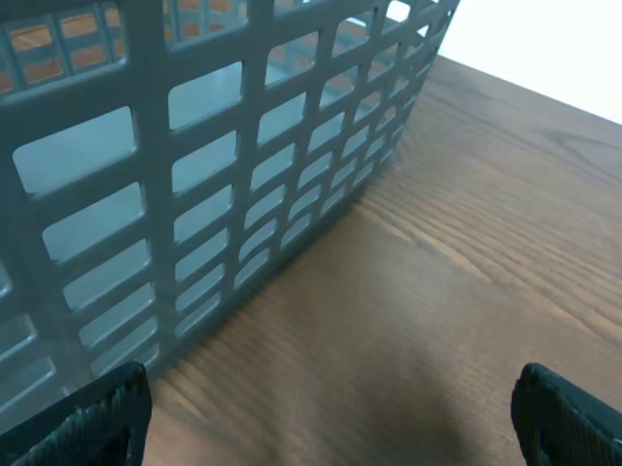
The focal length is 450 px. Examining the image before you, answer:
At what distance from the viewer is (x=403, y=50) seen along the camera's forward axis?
216 millimetres

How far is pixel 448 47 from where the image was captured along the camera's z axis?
57.7 cm

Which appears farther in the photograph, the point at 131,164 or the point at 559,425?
the point at 131,164

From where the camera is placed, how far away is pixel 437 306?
0.949ft

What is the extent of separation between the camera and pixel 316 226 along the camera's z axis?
28.6 cm

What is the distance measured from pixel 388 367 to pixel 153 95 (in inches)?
7.94

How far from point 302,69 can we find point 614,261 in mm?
316

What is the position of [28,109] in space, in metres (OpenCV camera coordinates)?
(-0.053, -0.023, 0.085)

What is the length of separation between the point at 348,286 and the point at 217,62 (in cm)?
20.0

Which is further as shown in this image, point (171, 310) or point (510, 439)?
point (510, 439)

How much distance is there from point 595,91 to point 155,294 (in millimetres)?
562

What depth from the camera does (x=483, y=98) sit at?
0.504 m

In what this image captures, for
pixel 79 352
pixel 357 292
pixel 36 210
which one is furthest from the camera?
pixel 357 292

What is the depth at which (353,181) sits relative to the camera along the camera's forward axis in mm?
285

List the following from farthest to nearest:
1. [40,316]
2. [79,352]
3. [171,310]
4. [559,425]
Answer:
[171,310] > [79,352] > [40,316] > [559,425]

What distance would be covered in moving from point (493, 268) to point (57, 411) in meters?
0.300

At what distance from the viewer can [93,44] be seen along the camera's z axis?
13.67 inches

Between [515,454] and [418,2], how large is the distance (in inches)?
8.99

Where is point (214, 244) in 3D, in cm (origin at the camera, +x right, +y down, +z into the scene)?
(-3.9, 0.5, 18.2)

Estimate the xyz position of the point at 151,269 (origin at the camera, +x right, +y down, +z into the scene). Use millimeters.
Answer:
(-52, 12, 149)

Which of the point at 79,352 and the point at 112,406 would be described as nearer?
the point at 112,406

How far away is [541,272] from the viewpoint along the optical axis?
12.67 inches

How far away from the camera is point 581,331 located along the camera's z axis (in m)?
0.289
